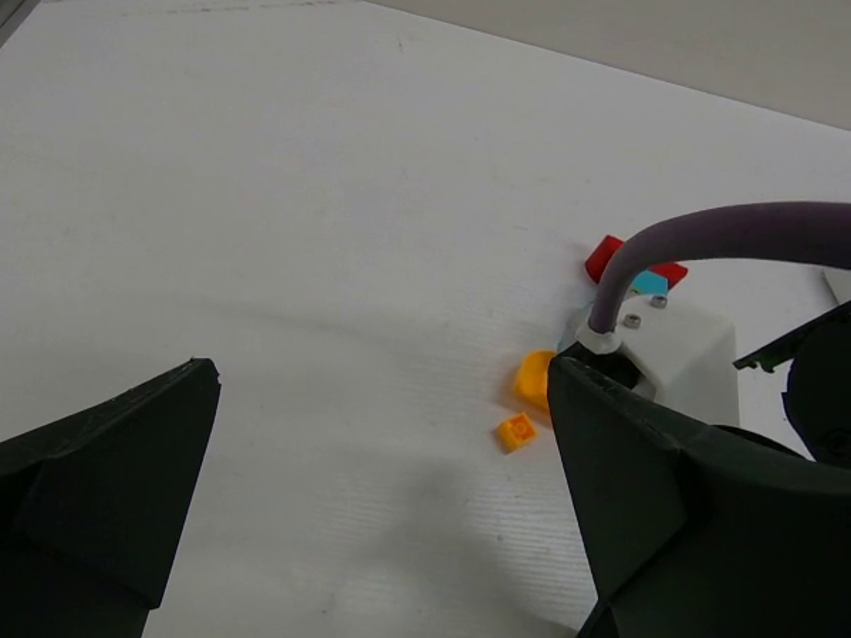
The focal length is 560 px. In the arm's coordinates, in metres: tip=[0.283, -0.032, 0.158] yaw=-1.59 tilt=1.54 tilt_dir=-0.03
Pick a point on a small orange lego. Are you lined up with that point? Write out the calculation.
Small orange lego: at (517, 429)
Where the gripper would land if lowered straight down: (316, 528)
Gap right in the image: about 0.107 m
Gap up in the image: about 0.057 m
Image right, in the arm's axes = (cos(yaw), sin(yaw)) = (cos(-1.59), sin(-1.59)) = (-0.019, -1.000)
Image up, in the arm's axes = (-sin(yaw), cos(yaw)) = (1.000, -0.019)
Move = gap right * image right + gap up * image up = 0.107 * (-0.019, -1.000) + 0.057 * (1.000, -0.019) = (0.055, -0.108) m
Target = tip + move = (0.283, -0.032) + (0.055, -0.108) = (0.338, -0.140) m
Length of the move = sqrt(0.055^2 + (-0.108)^2) = 0.121 m
Lined up (within 0.02 m)? 0.121 >= 0.02, so no
